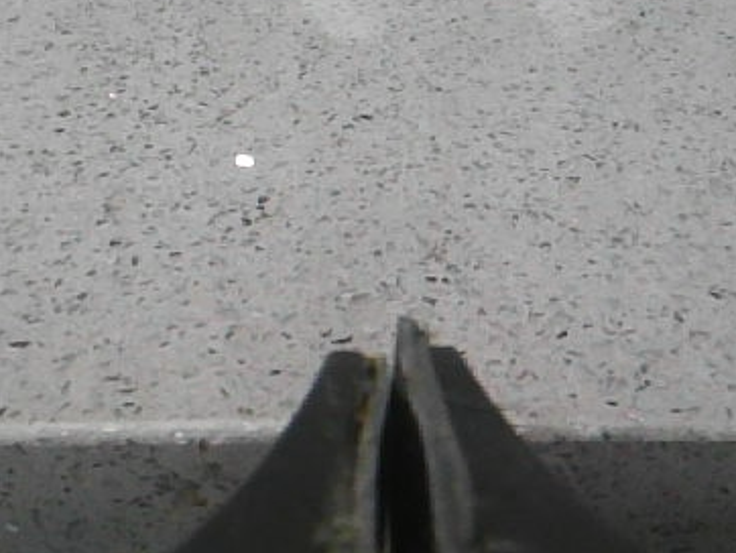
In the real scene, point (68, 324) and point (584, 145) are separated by 12.3 centimeters, point to point.
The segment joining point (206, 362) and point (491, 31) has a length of 14.6 centimeters.
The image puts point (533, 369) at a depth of 17.9 centimeters.
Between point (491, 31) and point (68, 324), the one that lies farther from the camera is point (491, 31).
